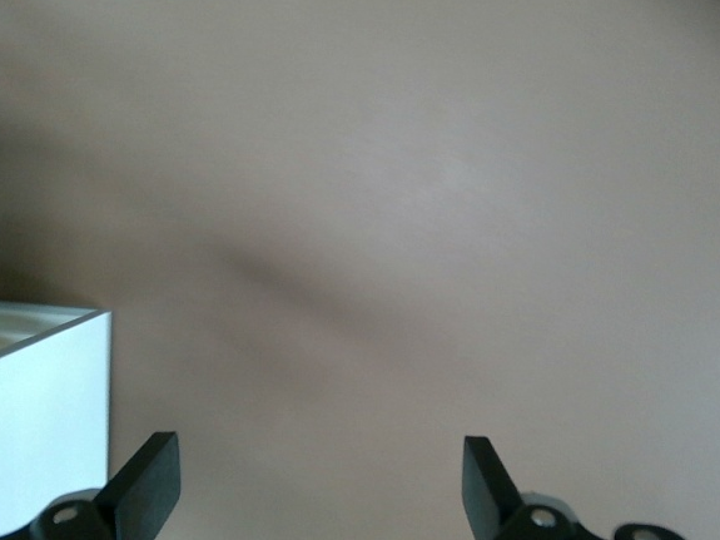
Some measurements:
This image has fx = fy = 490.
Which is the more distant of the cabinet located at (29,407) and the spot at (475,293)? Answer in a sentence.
Comparing the spot at (475,293) and the cabinet located at (29,407), the more distant object is the spot at (475,293).
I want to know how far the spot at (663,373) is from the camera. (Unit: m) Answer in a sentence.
The estimated depth of the spot at (663,373) from the camera is 0.490 metres.
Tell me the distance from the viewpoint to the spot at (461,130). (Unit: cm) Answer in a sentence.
The distance from the camera to the spot at (461,130) is 45.6 centimetres.
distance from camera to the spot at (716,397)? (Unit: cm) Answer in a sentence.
From where the picture was taken, the spot at (716,397) is about 49.3 centimetres away.
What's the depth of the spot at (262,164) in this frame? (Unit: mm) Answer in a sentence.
The spot at (262,164) lies at roughly 464 millimetres from the camera.
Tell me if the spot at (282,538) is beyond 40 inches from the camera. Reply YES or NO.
NO.
